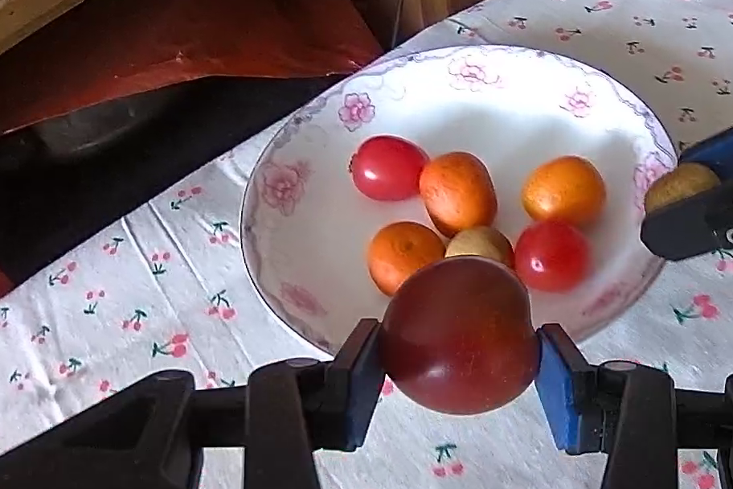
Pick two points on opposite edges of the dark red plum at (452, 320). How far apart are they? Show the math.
Real size ~ 3.9 cm
Opposite edges: (439, 261), (474, 414)
Apparent size = sqrt((474 - 439)**2 + (414 - 261)**2) = 157 px
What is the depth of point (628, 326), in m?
0.224
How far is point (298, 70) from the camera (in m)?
0.380
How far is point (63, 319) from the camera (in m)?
0.243
